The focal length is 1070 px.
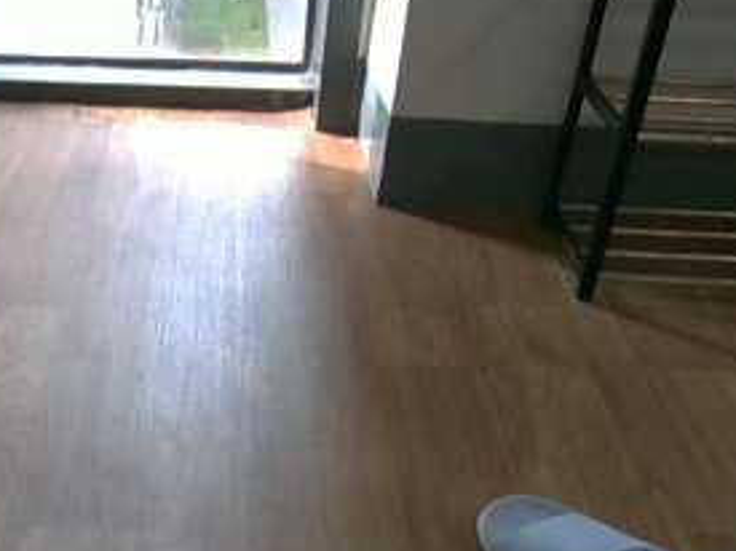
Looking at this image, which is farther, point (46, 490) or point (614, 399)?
point (614, 399)

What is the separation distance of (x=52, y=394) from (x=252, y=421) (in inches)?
7.30

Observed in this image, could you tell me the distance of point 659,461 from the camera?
3.164 ft

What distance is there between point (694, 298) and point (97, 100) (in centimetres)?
91.6

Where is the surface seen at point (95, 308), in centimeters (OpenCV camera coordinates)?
(-28.4, 3.4, 108.8)

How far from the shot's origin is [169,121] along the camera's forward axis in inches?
63.18

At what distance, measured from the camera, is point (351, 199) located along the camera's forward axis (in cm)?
141.0

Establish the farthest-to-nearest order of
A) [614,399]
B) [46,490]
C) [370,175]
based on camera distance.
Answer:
[370,175], [614,399], [46,490]

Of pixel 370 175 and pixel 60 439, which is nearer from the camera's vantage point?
pixel 60 439

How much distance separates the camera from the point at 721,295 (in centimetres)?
126.6

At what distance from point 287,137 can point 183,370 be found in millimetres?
657

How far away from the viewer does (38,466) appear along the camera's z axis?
0.848m

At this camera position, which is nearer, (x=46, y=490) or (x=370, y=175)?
(x=46, y=490)

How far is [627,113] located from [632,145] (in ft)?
0.120

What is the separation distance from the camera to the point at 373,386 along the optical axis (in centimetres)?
101.7

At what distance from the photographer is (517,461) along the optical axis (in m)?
0.939

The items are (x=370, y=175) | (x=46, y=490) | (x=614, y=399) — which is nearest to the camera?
(x=46, y=490)

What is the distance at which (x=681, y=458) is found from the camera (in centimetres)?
96.9

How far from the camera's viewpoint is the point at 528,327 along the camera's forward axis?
3.778 feet

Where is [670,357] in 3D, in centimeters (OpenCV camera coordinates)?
(29.6, 8.4, 113.0)

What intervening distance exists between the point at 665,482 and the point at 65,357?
0.549 m

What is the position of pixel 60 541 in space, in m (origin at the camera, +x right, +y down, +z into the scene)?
(-0.232, 0.201, 0.773)

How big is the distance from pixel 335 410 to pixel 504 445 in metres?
0.150
